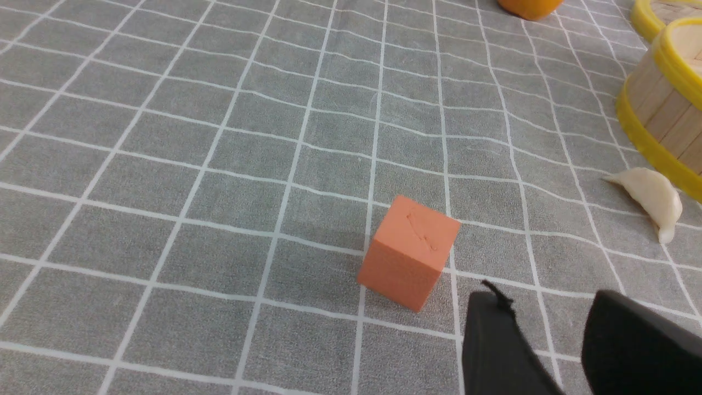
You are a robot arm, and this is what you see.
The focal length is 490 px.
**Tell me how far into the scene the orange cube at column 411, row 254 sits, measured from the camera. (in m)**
0.222 m.

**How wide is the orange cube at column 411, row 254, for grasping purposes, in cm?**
3.4 cm.

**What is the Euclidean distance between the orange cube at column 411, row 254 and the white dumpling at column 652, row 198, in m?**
0.216 m.

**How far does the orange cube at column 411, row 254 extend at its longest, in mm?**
49 mm.

